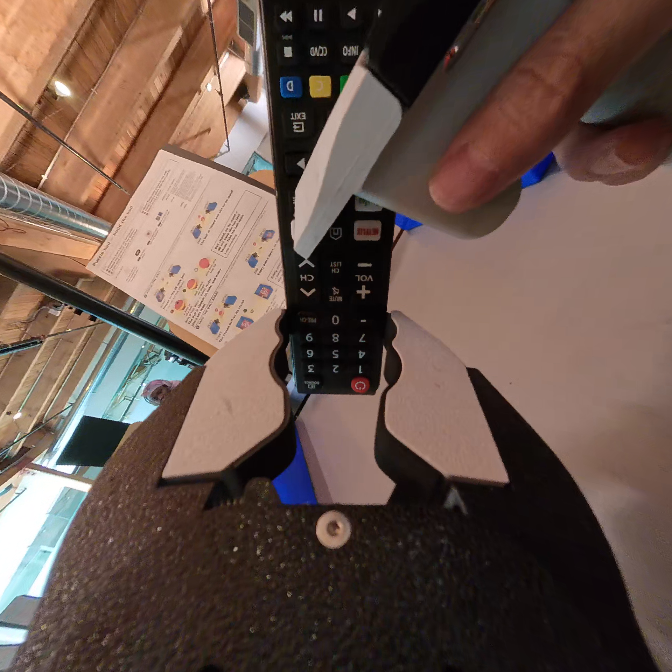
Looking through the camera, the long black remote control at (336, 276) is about 0.115m away.
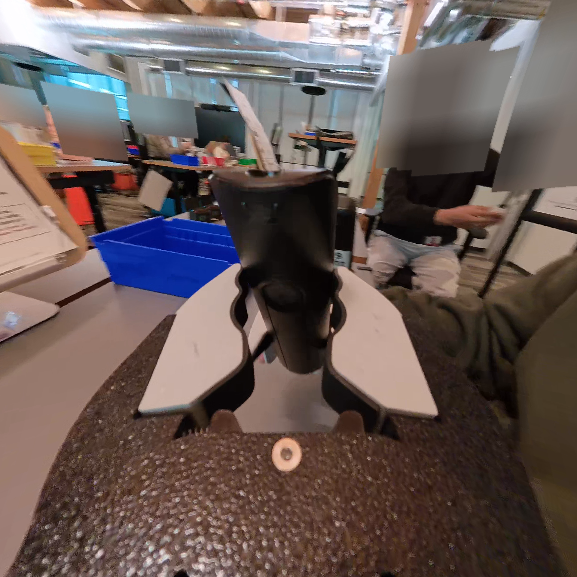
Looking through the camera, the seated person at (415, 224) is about 1.125m away.
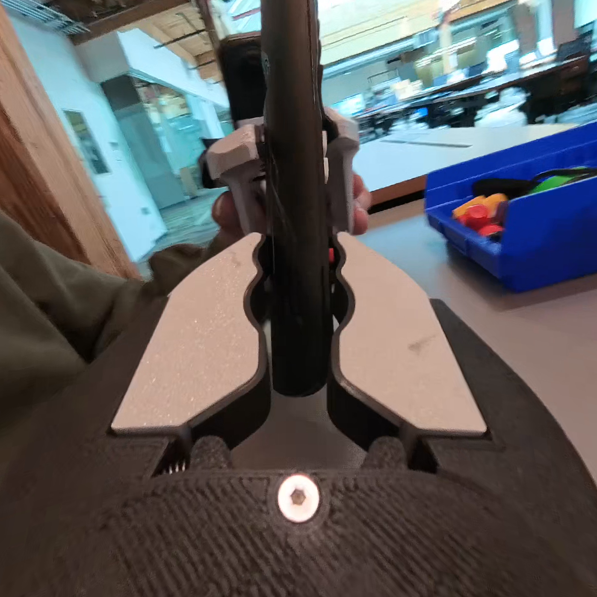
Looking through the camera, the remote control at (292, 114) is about 0.108m away.
